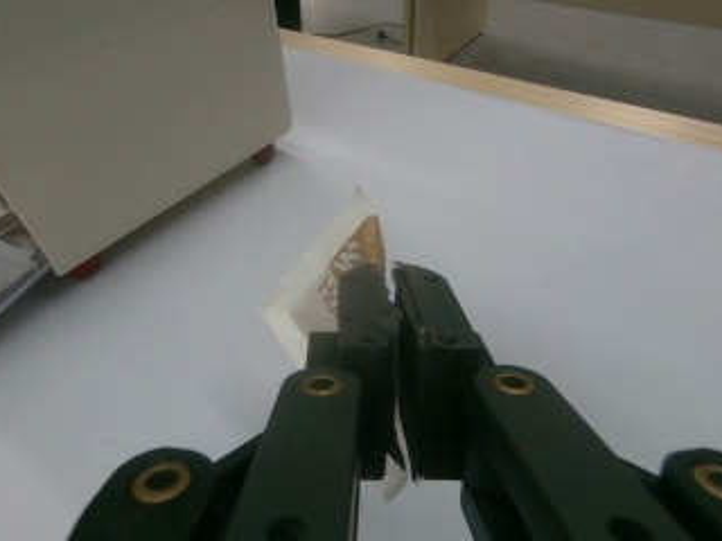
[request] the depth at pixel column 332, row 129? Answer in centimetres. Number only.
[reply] 32.5
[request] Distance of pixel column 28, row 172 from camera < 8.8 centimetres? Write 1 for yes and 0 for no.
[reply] 0
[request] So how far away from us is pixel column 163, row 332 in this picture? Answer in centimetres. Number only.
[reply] 21.6
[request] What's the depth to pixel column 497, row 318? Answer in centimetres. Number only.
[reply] 21.6
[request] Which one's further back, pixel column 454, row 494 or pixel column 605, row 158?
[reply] pixel column 605, row 158
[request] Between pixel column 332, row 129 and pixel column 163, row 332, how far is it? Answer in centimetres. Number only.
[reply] 17.7
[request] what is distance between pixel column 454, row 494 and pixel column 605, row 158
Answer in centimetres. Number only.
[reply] 22.1
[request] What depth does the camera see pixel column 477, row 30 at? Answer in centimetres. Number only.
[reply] 182.2
